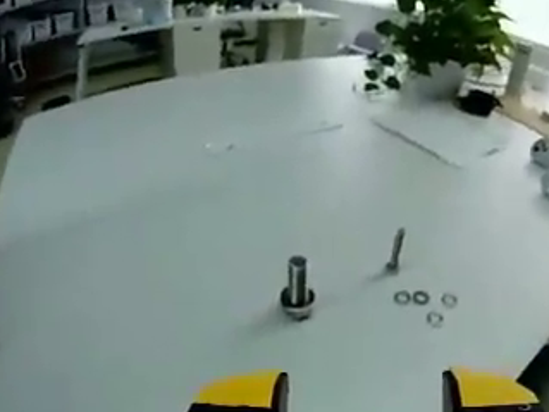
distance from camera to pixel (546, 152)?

It's about 61.6 centimetres away.

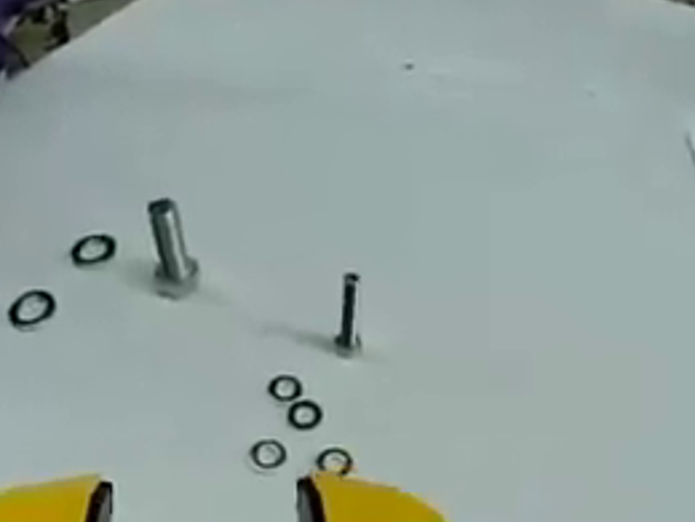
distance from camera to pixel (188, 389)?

It's about 31.3 centimetres away.

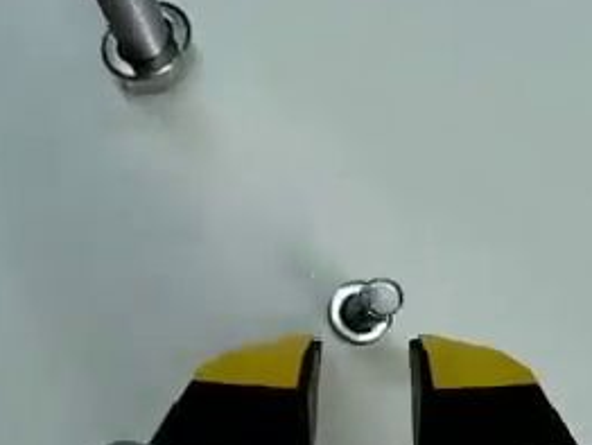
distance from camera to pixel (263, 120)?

It's about 17.4 centimetres away.

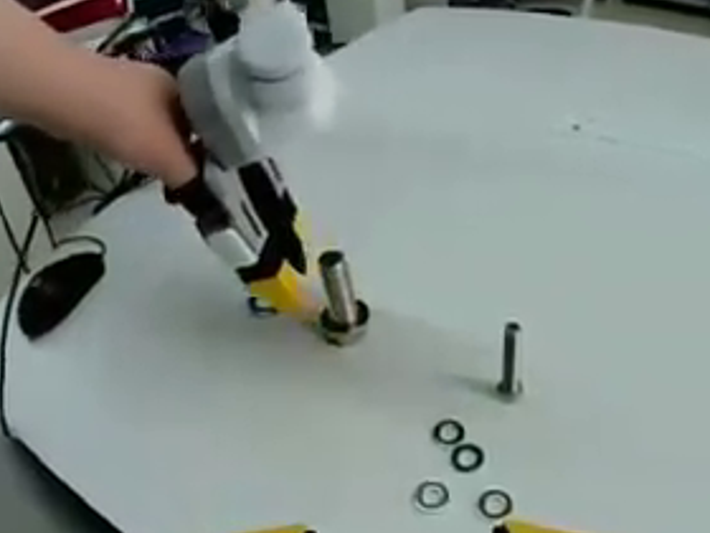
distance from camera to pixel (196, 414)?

It's about 34.9 centimetres away.

